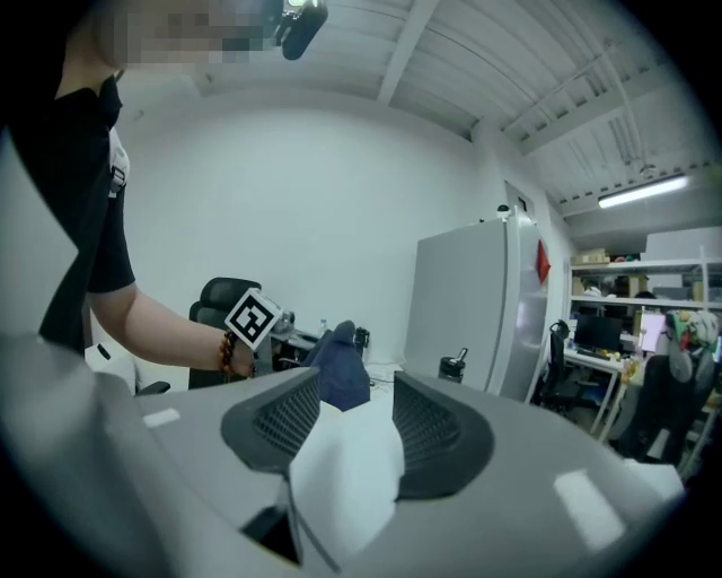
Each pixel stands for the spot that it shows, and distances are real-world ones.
From pixel (472,340) to pixel (377,287) it is 58.2 centimetres.
Between pixel (324,165) and pixel (512,342), the more distant from the lens is pixel (324,165).
Depth-wise, of pixel (316,132) and pixel (464,279), the nearer is pixel (464,279).
